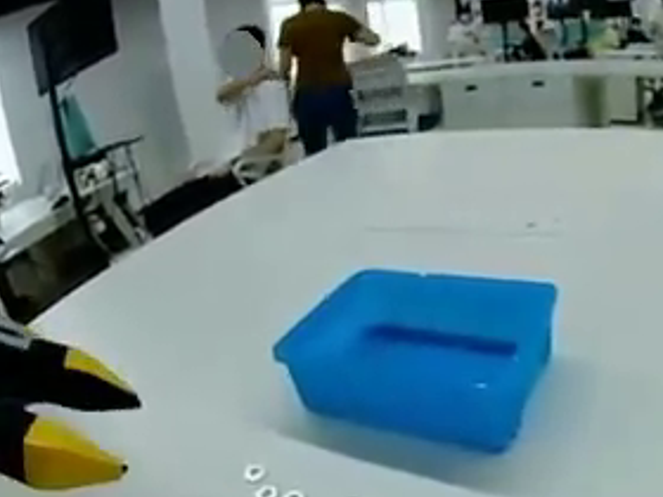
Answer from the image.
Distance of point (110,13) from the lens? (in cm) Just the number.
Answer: 165.4
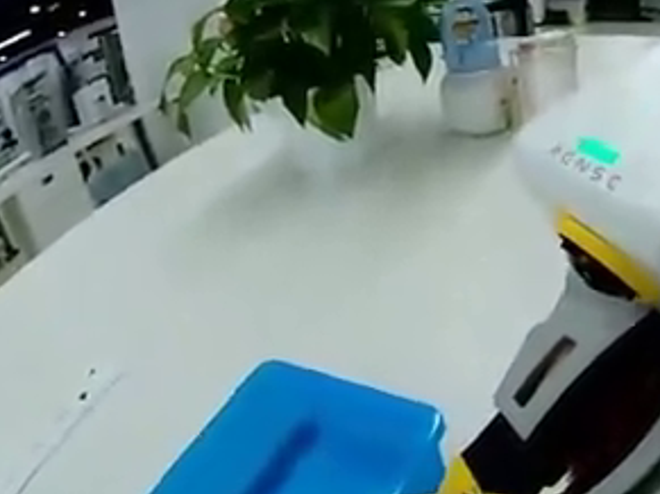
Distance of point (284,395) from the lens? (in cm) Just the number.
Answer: 28.0
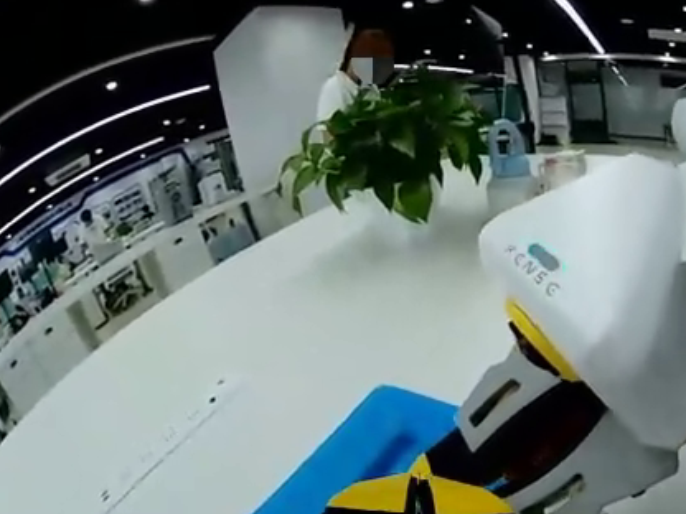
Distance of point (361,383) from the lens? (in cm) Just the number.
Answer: 34.1
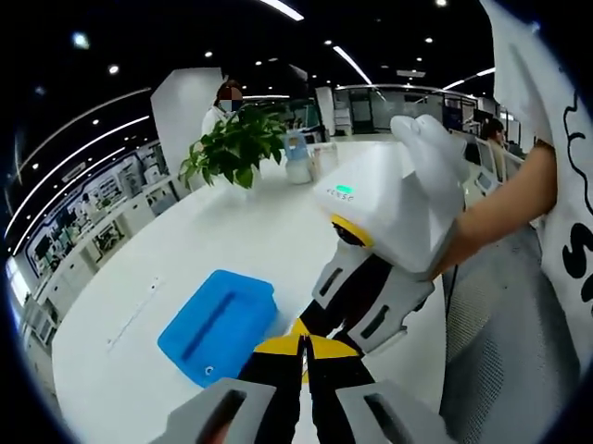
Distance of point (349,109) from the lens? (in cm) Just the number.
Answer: 445.1
